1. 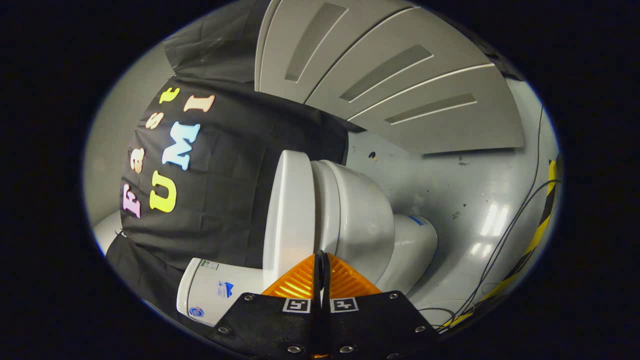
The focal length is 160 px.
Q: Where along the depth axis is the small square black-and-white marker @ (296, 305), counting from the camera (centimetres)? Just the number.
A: 6
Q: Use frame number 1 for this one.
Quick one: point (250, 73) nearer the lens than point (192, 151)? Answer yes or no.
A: Yes
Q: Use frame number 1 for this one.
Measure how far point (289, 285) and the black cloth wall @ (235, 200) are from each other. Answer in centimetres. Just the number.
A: 101
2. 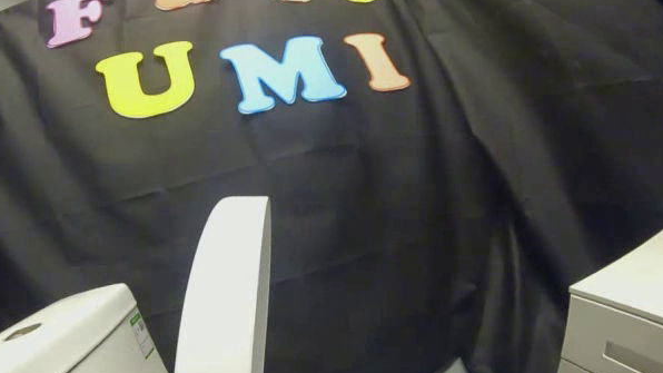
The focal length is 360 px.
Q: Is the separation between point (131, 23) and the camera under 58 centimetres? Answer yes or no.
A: No
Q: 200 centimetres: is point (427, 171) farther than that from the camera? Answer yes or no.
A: No
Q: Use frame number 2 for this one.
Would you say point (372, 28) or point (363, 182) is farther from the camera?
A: point (372, 28)
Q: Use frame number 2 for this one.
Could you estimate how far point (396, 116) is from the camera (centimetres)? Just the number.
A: 129
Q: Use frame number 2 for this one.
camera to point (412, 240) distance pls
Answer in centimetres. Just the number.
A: 121
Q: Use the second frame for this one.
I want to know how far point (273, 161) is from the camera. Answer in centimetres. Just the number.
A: 110
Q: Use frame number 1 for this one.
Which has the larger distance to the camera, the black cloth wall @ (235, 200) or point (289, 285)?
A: black cloth wall @ (235, 200)
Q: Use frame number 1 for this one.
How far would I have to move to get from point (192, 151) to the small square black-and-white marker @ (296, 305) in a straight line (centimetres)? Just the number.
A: 126
